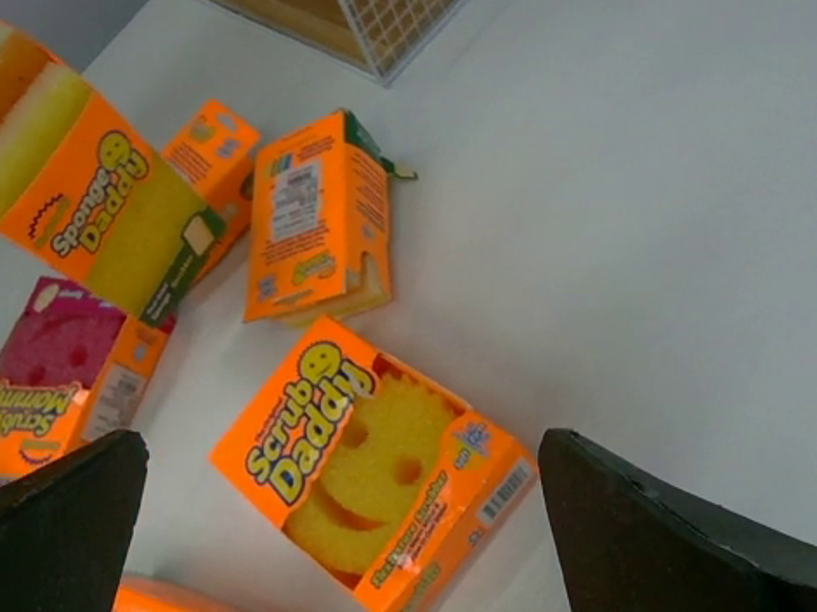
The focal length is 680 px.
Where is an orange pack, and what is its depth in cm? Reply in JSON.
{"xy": [384, 477], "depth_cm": 32.7}
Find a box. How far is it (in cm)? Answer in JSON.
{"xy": [71, 373], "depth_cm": 43.3}
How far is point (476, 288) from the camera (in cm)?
39.3
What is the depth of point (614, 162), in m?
0.392
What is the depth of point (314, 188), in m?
0.400
